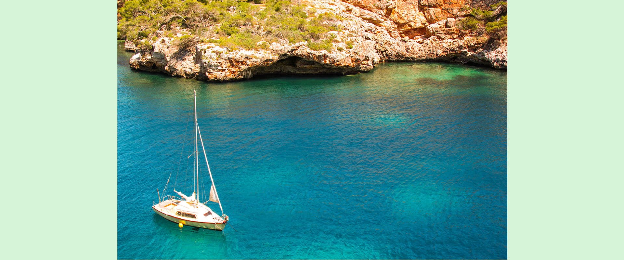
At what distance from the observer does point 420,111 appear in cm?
5975

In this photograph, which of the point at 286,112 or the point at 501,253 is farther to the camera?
the point at 286,112

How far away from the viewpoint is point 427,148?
4794cm

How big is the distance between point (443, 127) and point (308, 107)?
68.2 feet

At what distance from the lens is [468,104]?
6241 centimetres

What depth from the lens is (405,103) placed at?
210ft

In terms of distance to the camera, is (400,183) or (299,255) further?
(400,183)

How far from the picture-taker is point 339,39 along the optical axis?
79.3 meters

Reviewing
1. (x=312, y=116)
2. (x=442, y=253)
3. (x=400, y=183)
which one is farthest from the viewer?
(x=312, y=116)

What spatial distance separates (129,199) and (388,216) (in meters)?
25.0

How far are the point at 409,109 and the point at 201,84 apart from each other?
39.4 metres

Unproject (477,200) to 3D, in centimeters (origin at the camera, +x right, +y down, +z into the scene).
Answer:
(1593, 676, 3781)

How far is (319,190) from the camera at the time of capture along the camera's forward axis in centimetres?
3978

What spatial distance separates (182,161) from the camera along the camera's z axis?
1779 inches

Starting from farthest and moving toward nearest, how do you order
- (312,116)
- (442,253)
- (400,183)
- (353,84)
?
1. (353,84)
2. (312,116)
3. (400,183)
4. (442,253)

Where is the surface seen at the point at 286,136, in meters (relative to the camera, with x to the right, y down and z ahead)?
(-3.35, 0.83, 51.75)

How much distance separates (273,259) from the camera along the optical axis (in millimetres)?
31000

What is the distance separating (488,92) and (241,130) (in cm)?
4310

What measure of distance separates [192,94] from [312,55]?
2342cm

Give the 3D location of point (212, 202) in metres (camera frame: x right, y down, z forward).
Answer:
(-9.78, 7.19, 38.81)

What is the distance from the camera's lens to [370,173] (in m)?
42.6

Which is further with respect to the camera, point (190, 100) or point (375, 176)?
point (190, 100)

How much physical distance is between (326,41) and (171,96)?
31.0m
